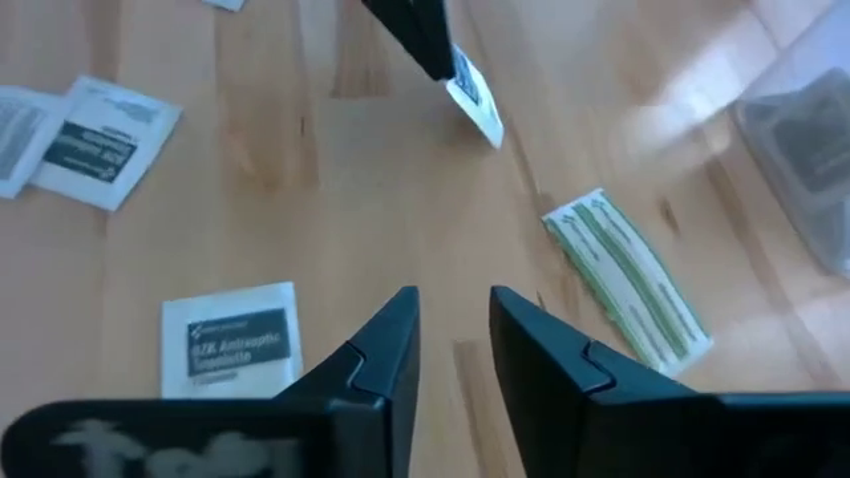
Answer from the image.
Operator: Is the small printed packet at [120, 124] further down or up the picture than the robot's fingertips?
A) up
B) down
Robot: A) up
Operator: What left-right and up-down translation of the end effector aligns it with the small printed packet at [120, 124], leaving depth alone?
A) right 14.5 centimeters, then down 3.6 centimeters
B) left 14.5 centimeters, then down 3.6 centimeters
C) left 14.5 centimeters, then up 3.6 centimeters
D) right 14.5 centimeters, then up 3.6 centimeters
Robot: C) left 14.5 centimeters, then up 3.6 centimeters
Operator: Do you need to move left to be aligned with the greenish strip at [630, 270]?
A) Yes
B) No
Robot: B) No
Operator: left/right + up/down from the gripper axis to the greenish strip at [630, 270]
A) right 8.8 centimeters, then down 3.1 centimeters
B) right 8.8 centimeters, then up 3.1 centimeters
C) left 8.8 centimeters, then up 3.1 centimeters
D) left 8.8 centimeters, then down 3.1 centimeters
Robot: A) right 8.8 centimeters, then down 3.1 centimeters
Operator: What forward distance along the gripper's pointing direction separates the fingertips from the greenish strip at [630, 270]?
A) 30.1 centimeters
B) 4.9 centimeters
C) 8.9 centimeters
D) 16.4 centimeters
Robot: C) 8.9 centimeters
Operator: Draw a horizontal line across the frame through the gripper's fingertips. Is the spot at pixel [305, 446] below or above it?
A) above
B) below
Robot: B) below
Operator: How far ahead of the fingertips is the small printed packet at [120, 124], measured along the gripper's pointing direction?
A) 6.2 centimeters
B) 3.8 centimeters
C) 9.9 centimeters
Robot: C) 9.9 centimeters
